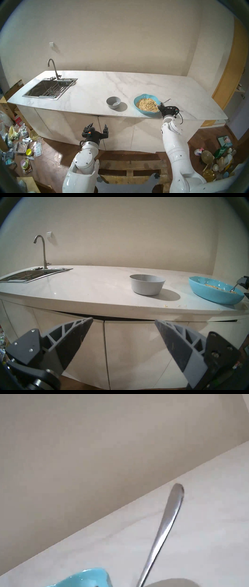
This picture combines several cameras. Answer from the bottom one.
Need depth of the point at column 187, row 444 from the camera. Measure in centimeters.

102.3 cm

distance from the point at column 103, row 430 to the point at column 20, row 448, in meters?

0.337 m

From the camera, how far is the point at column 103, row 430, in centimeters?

99.6 cm

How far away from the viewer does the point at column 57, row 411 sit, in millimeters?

976 mm

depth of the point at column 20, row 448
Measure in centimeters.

97.6 cm

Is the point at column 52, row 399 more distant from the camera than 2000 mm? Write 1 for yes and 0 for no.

0

